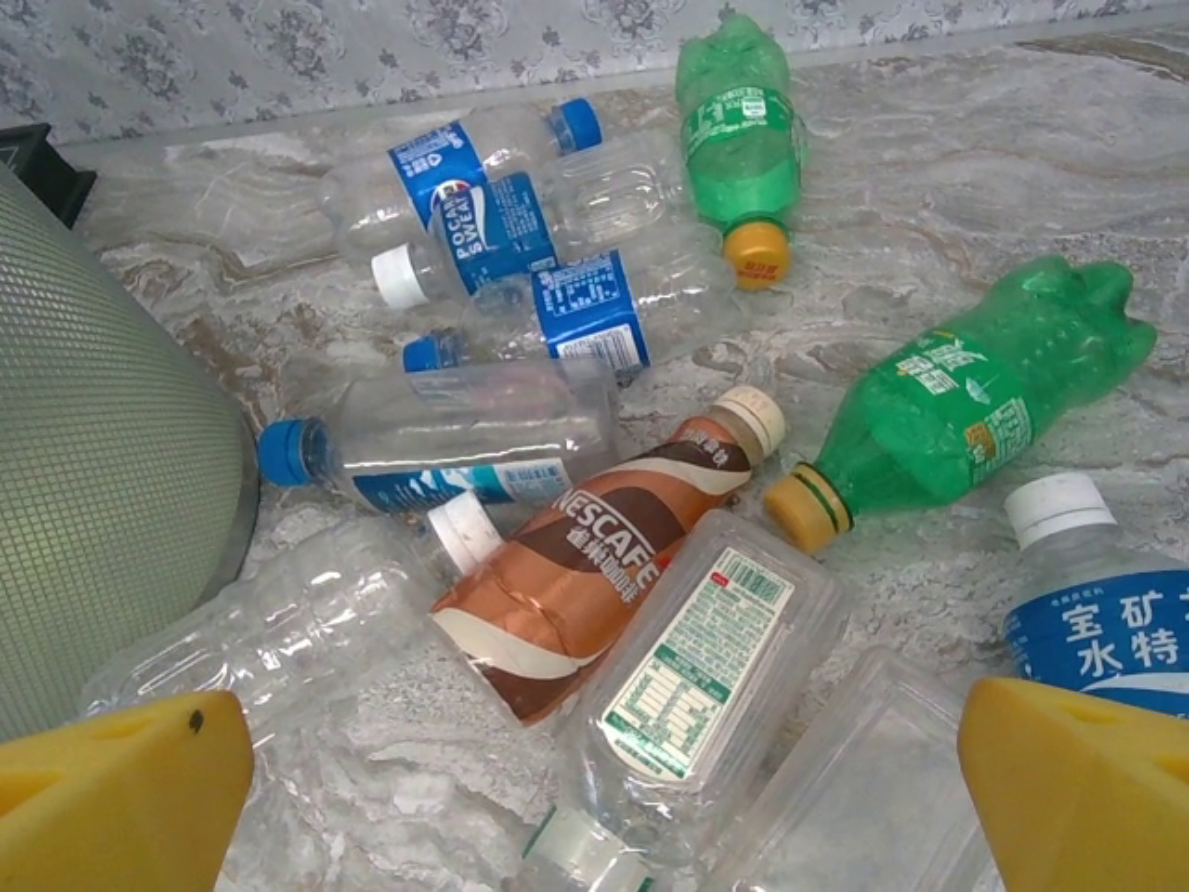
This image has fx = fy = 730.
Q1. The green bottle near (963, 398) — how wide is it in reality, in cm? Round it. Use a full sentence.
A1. Side to side, the width of the green bottle near (963, 398) is about 6 cm.

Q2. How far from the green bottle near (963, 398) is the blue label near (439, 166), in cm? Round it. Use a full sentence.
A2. The Euclidean distance from the blue label near (439, 166) to the green bottle near (963, 398) measures 28 cm.

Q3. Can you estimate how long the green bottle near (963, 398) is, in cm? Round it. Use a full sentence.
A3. The longest side of the green bottle near (963, 398) is approximately 16 cm.

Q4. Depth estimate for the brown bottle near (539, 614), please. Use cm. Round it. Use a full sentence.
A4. The estimated depth of the brown bottle near (539, 614) from the camera is 25 cm.

